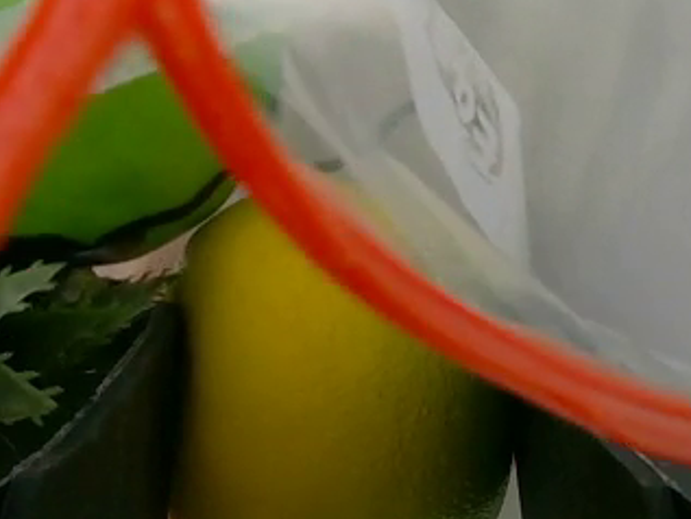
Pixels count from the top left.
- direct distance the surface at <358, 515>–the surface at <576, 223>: 2.7 inches
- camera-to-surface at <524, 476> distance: 5.5 inches
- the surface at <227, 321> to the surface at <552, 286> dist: 2.6 inches
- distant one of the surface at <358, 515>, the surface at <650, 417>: the surface at <358, 515>
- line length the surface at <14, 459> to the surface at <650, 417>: 2.6 inches
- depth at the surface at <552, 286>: 6.3 inches
